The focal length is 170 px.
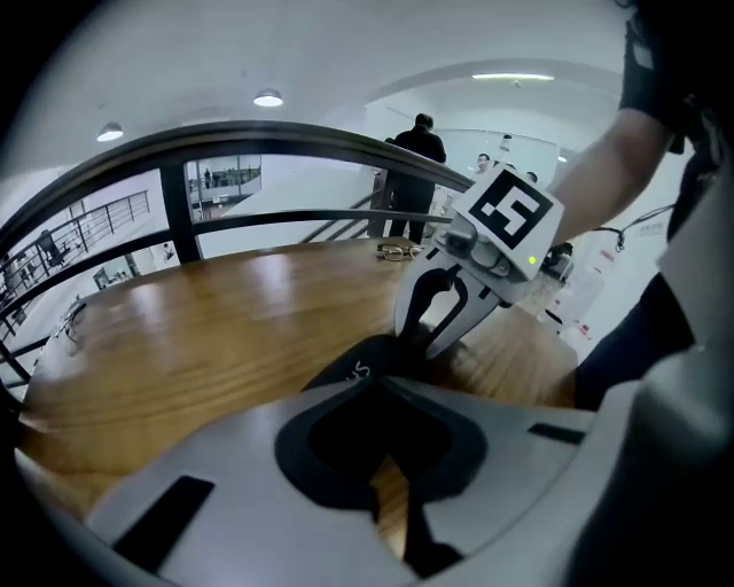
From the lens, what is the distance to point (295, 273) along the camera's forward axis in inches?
11.51

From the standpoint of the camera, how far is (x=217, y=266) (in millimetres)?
275

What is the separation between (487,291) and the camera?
0.140 metres

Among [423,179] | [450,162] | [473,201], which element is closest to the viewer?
[473,201]

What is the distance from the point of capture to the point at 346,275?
1.026 feet

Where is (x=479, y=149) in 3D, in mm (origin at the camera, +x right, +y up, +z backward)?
(2037, 2632, -2313)

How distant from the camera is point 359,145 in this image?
1.295 feet

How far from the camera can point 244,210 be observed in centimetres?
141.8

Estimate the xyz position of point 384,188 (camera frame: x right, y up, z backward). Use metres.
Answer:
(0.194, 1.296, -1.965)

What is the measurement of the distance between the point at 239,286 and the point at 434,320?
0.311 meters

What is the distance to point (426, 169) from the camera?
1.803ft

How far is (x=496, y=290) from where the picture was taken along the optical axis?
13.1cm

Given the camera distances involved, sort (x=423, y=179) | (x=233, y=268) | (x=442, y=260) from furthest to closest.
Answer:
(x=423, y=179)
(x=233, y=268)
(x=442, y=260)

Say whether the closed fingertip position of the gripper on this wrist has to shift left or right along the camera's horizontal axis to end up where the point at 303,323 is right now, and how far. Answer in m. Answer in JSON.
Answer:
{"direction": "left", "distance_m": 0.088}

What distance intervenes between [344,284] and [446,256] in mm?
174

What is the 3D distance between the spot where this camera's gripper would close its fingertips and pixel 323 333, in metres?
0.104

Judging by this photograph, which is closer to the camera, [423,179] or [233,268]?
[233,268]

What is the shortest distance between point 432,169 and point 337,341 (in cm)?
71.1

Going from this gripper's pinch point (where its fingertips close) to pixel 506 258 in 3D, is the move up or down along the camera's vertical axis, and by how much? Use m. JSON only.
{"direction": "up", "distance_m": 0.082}

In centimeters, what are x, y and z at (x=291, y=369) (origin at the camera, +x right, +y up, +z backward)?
(-7.4, -7.4, -14.9)

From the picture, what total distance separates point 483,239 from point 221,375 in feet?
0.863

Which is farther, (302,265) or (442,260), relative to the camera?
(302,265)

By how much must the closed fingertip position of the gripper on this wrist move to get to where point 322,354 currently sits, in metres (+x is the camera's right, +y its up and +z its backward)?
(-0.056, -0.011, -0.059)

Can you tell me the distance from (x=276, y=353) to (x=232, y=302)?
120mm

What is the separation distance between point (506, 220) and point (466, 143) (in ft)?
13.418

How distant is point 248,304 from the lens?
0.210 meters

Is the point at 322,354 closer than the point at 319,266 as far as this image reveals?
Yes
